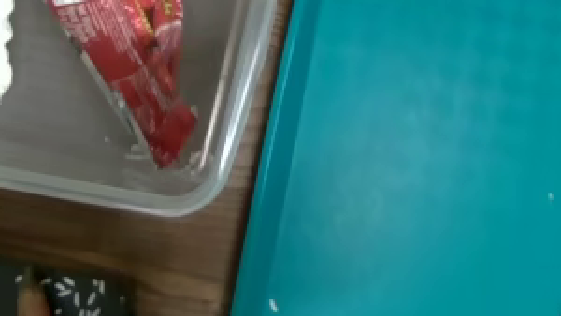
distance camera point (507, 240)
Answer in m. Number only.
0.324
distance camera point (260, 219)
Answer in m. Number only.
0.309
distance camera point (105, 139)
Answer in m. Number only.
0.303
distance camera point (346, 191)
Answer in m. Number only.
0.318
distance camera point (397, 296)
Answer in m. Number only.
0.319
